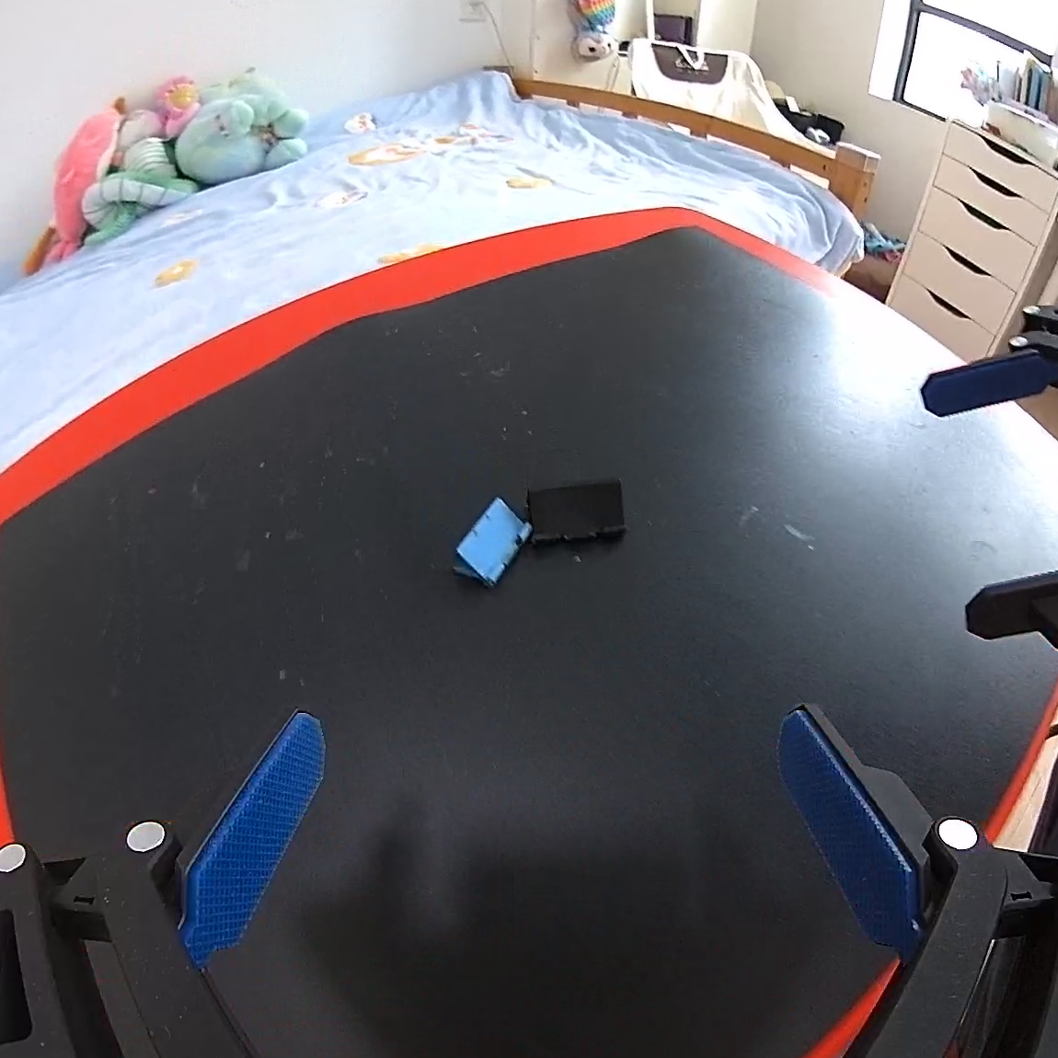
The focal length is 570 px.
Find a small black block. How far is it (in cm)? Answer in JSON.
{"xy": [577, 511], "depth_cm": 23.6}
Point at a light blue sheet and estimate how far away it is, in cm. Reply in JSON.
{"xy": [223, 270], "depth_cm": 54.9}
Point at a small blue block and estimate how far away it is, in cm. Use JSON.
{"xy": [489, 544], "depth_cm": 22.6}
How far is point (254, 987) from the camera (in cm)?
12.9
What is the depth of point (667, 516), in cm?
25.0
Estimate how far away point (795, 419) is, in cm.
29.7
